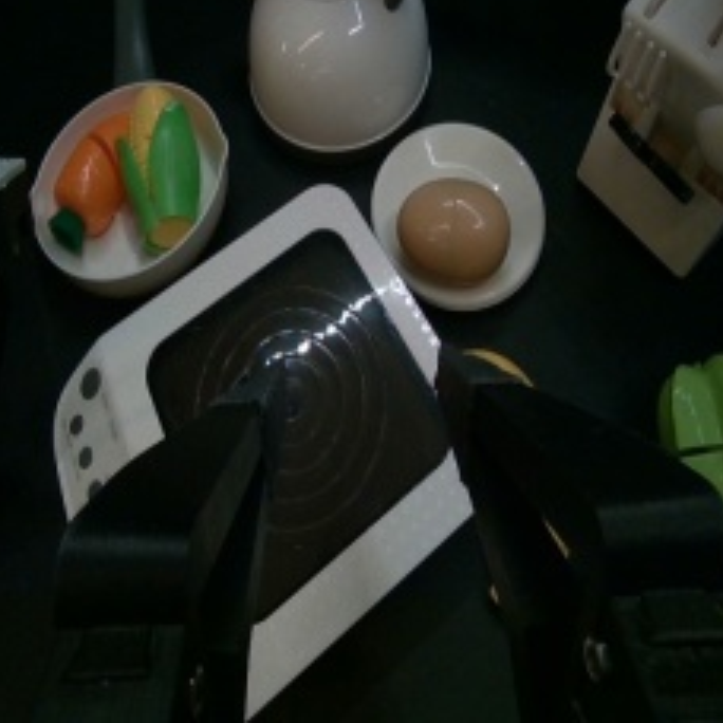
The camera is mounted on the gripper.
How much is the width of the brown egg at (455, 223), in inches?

2.0 in.

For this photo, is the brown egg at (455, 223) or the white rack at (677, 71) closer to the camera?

The white rack.

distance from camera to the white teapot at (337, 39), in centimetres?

25.9 cm.

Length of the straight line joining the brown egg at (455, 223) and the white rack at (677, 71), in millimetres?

95 mm.

